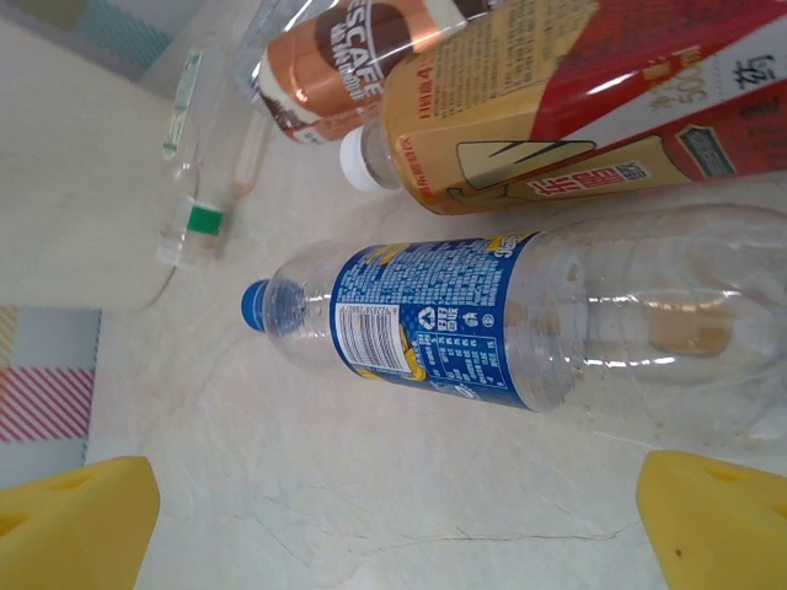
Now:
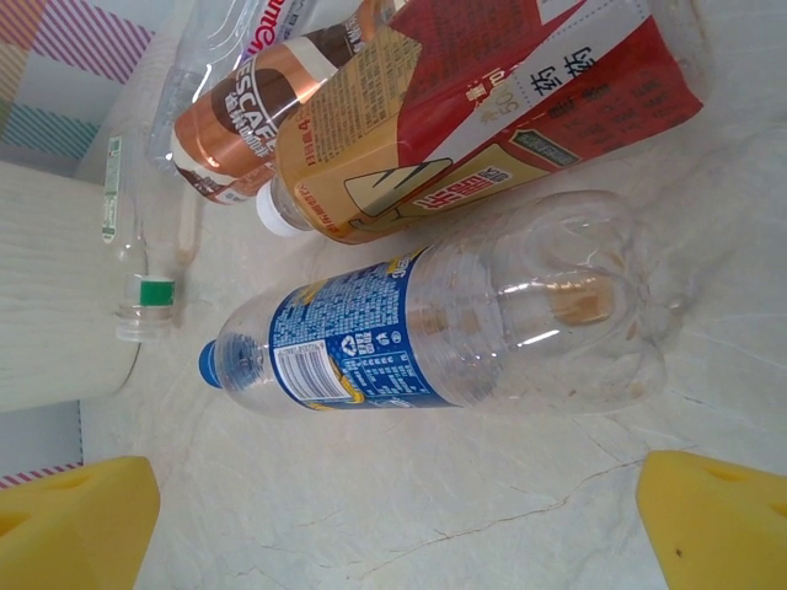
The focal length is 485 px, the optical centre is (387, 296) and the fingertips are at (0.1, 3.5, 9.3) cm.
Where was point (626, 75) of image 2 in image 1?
out of view
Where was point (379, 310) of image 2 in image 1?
[473, 287]
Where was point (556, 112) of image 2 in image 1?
[750, 112]
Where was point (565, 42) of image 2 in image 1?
out of view
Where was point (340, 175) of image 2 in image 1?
[455, 135]
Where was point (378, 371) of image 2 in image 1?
[454, 352]
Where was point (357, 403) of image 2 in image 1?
[414, 380]
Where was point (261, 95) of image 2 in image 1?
[373, 32]
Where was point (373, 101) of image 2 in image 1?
[519, 59]
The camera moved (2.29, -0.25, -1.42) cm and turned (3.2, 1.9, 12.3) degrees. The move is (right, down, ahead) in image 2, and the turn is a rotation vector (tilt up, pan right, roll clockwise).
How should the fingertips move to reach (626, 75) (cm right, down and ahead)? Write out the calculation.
Same point in image 1: out of view, so can't triangulate
Depth by eye ≈ 11.3 cm
Right of the camera = (x - centre x) * depth / focal length = (626 - 387) * 11.3 / 485 = 5.6 cm
Down from the camera = (y - centre y) * depth / focal length = (75 - 296) * 11.3 / 485 = -5.1 cm
From the fingertips = (right, down, depth) - fingertips = (5.6, -5.1, 11.3) - (0.1, 3.5, 9.3) = (5.5, -8.6, 2.0) cm
Between the fingers? no
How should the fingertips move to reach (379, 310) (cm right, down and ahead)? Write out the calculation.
Same point in image 1: (473, 287)
Lens distortion: small
Without the rotation = (473, 287) rotated by (-3.2, -1.9, -12.3) degrees = (456, 298)
Shift in x = 456 - 379 = 77 px
Pixels from centre = 456 - 387 = 69 px
Depth = (focal length * move right - pixels from centre * move ahead) / shift = (485 * 2.29 - 69 * (-1.42)) / 77 = (1110.65 - (-97.98)) / 77 = 1208.63 / 77 = 15.7 cm
Right of the camera = (x - centre x) * depth / focal length = (379 - 387) * 15.7 / 485 = -0.3 cm
Down from the camera = (y - centre y) * depth / focal length = (310 - 296) * 15.7 / 485 = 0.5 cm
From the fingertips = (right, down, depth) - fingertips = (-0.3, 0.5, 15.7) - (0.1, 3.5, 9.3) = (-0.4, -3.0, 6.4) cm
Between the fingers? no
